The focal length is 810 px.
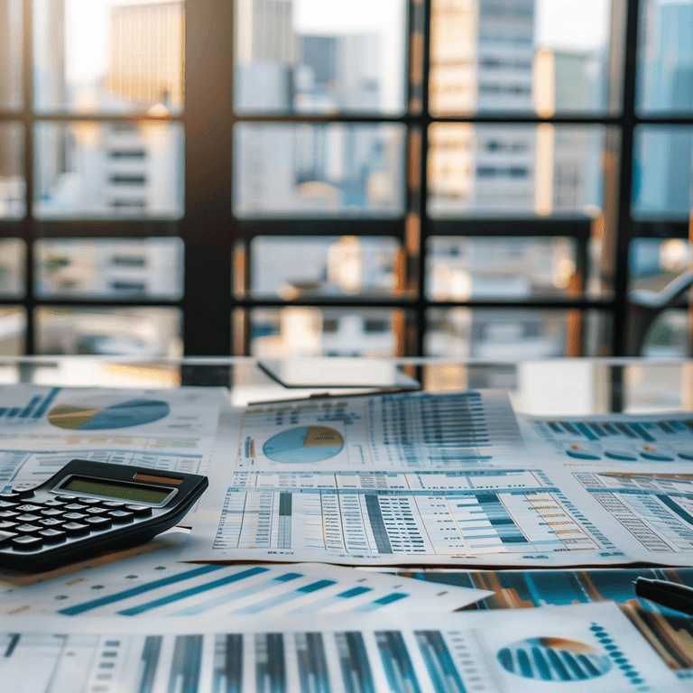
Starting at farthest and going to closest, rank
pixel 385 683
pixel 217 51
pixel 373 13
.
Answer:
pixel 373 13 > pixel 217 51 > pixel 385 683

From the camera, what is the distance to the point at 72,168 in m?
2.12

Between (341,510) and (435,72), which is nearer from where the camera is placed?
(341,510)

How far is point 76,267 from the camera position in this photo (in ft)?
6.86

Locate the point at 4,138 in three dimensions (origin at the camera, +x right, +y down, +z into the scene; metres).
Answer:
(-0.85, -0.52, 2.02)

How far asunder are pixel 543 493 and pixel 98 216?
184cm

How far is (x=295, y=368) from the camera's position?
101 cm

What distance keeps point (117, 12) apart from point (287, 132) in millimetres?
618

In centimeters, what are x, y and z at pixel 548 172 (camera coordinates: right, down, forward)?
(57, -49, 230)

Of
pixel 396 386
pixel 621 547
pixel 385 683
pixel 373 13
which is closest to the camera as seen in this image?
pixel 385 683

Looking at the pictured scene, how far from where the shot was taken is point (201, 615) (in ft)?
1.26

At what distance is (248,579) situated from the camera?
1.40 ft

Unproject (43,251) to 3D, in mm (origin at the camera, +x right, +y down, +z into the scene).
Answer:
(-762, -240, 2045)

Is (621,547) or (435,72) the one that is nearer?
(621,547)

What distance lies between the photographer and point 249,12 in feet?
6.33

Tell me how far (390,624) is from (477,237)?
1.88 m

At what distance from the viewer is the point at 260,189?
2100mm

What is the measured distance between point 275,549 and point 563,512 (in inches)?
7.8

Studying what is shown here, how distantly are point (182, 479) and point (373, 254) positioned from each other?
1663mm

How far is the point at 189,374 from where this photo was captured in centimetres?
101

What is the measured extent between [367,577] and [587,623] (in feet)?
0.37

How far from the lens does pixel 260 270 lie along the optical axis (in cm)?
207

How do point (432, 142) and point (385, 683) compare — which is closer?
point (385, 683)
